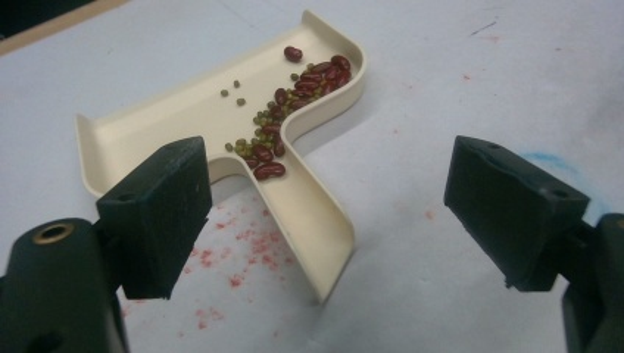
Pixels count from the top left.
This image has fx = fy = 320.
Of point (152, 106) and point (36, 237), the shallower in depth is point (36, 237).
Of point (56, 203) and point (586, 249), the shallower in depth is point (586, 249).
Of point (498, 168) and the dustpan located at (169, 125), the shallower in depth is point (498, 168).
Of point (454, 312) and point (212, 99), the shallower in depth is point (454, 312).
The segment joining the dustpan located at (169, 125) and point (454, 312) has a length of 0.189 metres.
